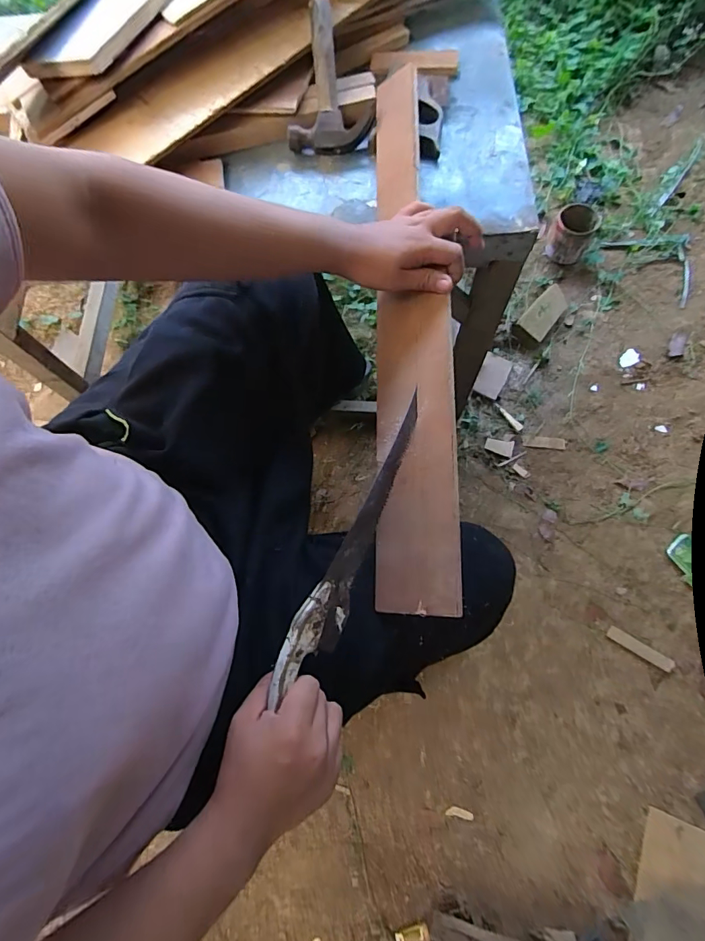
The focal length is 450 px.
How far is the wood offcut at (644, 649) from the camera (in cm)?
94.8
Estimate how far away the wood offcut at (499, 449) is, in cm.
112.0
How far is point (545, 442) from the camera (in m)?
1.115
